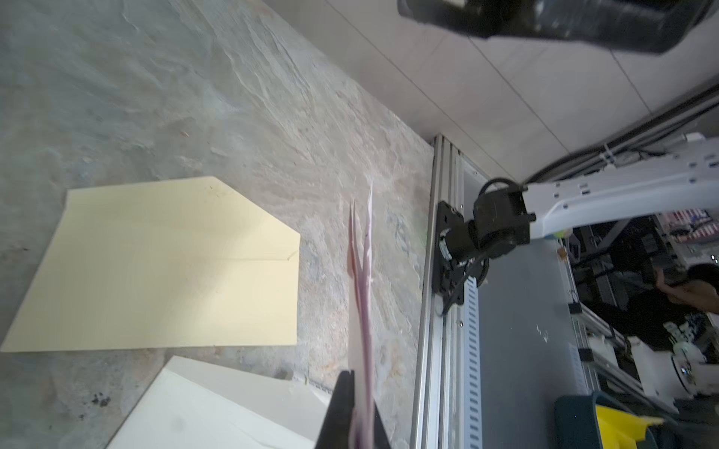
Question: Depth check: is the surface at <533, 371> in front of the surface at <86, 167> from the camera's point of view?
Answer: no

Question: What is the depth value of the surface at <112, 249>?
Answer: around 23.3 centimetres

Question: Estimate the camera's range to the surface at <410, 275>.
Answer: around 42.4 centimetres

